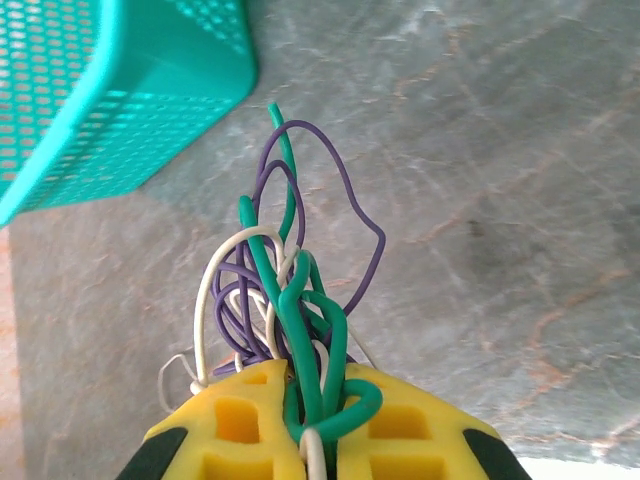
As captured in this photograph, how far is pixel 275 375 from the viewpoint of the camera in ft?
0.271

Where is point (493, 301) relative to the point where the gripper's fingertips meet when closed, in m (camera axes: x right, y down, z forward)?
(0.069, -0.009, 0.067)

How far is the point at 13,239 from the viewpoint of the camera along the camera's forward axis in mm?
631

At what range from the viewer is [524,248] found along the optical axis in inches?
6.00

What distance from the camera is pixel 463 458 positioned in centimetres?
5.6

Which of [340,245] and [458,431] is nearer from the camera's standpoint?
[458,431]

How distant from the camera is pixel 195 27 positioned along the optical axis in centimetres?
19.9

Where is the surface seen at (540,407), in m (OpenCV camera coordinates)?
(0.083, 0.066, 0.149)

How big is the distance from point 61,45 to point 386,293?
0.390 m

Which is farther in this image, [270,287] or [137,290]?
[137,290]

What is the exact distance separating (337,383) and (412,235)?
0.117 meters

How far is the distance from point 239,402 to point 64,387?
21.03 inches

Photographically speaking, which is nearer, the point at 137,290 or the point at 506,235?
the point at 506,235

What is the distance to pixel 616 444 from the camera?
0.134 metres

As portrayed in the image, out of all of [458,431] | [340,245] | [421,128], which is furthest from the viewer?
[340,245]

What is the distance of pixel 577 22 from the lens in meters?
0.141

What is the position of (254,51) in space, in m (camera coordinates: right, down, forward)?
(-0.045, -0.121, 0.253)

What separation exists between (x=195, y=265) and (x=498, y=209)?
221mm

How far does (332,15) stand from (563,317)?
18.6cm

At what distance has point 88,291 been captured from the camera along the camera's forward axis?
1.415 ft

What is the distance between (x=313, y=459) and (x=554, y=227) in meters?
0.131

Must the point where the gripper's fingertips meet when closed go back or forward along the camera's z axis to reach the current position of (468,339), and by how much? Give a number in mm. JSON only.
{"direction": "forward", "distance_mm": 73}

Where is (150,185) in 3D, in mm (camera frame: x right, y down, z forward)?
(-152, -45, 341)

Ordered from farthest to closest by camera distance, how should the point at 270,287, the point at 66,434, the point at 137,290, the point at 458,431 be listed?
1. the point at 66,434
2. the point at 137,290
3. the point at 270,287
4. the point at 458,431

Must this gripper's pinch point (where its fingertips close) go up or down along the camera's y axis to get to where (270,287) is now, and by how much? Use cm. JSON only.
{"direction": "up", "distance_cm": 2.3}

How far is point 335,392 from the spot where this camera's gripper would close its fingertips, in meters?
0.020

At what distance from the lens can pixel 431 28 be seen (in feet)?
0.580
